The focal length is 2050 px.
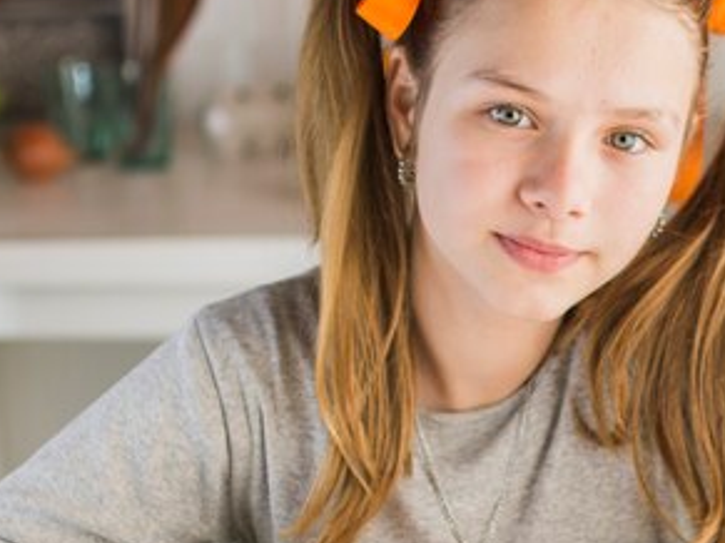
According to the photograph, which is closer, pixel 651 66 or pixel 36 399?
pixel 651 66

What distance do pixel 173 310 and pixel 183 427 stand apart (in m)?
0.86

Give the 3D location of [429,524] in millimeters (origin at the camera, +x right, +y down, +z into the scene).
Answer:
(46, 173, 1391)

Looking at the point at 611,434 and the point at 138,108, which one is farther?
the point at 138,108

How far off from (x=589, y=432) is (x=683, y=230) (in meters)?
0.15

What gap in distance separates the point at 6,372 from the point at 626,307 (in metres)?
1.68

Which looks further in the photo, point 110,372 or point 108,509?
point 110,372

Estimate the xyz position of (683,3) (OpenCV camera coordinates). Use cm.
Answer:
(21, -17, 133)

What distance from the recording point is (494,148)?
1.27 meters

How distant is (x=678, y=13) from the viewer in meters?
1.32

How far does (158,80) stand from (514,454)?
129 centimetres

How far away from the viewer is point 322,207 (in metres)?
1.42

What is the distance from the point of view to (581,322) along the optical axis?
1413 mm

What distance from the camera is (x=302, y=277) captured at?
1.49 m

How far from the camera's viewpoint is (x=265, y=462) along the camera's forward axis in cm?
143

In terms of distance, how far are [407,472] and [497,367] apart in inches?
3.8

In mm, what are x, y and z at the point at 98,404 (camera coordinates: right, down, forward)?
(-181, 92, 1413)

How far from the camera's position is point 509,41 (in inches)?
50.7

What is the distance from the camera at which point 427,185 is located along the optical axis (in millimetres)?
1322

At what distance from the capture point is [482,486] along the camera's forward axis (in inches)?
55.1

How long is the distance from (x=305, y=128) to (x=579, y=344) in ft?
0.81
